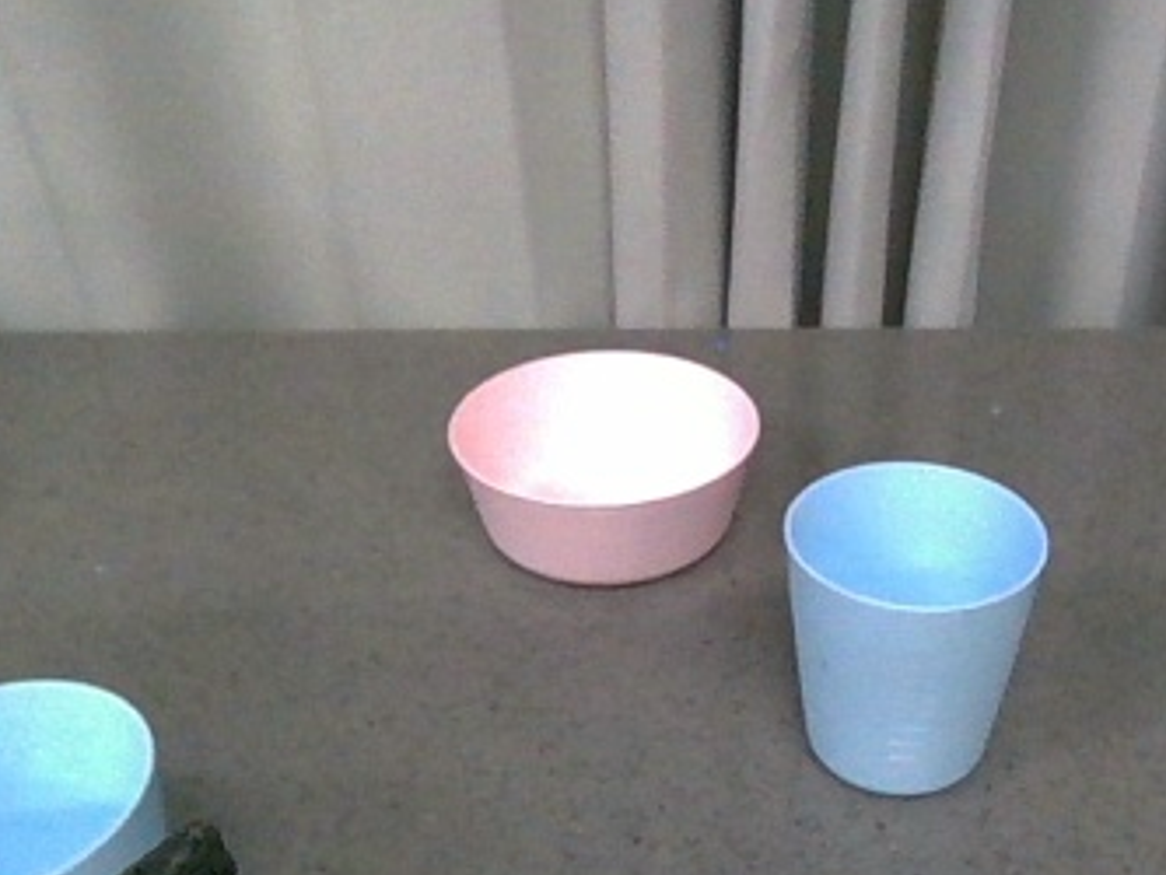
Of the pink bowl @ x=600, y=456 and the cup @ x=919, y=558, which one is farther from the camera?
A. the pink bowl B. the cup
A
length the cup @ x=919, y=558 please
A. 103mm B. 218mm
A
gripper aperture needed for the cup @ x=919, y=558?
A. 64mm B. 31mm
A
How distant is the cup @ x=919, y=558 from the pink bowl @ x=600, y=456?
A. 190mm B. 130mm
A
